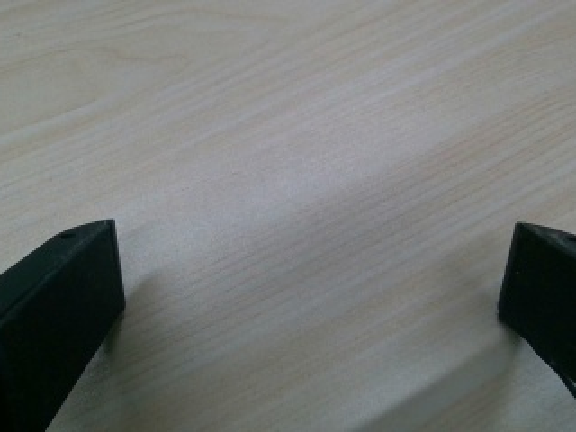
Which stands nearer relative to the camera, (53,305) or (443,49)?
(53,305)

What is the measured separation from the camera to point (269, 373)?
9.3 cm

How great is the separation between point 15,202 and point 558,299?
13.6 centimetres

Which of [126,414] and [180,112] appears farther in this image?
[180,112]

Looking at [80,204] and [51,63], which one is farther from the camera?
[51,63]

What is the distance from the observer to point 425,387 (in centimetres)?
9.3

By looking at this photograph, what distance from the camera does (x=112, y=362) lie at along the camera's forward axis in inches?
3.66

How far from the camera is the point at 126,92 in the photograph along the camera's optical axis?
128mm

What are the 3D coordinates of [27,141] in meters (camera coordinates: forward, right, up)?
(0.119, -0.081, 0.023)

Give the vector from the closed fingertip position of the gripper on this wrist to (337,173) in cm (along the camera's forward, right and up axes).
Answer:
(0.3, 0.9, 2.0)

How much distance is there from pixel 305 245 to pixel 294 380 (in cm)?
3.4

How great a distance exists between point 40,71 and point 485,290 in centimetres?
15.7

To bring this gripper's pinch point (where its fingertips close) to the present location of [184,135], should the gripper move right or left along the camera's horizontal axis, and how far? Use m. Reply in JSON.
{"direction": "left", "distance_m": 0.038}

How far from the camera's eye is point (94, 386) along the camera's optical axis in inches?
3.57

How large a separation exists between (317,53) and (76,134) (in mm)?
85

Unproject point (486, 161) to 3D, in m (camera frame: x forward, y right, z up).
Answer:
(0.120, 0.060, 0.017)

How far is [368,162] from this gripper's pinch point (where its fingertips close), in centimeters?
3.0

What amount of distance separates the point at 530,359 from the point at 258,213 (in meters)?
0.078

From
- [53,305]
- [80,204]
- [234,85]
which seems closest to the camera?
[53,305]

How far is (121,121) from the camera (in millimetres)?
123

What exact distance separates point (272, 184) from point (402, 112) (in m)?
0.049

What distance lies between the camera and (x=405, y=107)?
0.128 m

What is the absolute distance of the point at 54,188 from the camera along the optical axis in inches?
4.42

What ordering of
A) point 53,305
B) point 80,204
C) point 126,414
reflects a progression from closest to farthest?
point 53,305, point 126,414, point 80,204

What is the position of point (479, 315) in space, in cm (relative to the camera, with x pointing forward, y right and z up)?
(10.1, 4.9, -2.5)

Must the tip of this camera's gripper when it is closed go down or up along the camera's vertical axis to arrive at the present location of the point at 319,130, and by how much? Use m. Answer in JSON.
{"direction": "up", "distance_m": 0.034}

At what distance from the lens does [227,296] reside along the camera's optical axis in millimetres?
101
